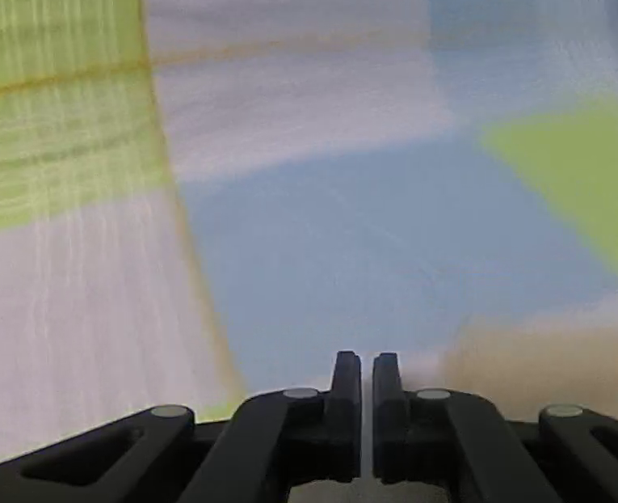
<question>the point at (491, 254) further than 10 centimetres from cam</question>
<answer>yes</answer>
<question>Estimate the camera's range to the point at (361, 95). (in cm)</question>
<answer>about 34.4 centimetres</answer>
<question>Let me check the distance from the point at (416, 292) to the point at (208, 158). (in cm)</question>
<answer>about 13.6 centimetres</answer>
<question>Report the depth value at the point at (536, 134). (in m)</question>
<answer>about 0.352 metres</answer>
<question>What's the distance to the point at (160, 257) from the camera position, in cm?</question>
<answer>about 25.5 centimetres</answer>
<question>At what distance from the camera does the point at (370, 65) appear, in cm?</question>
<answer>about 34.5 centimetres</answer>
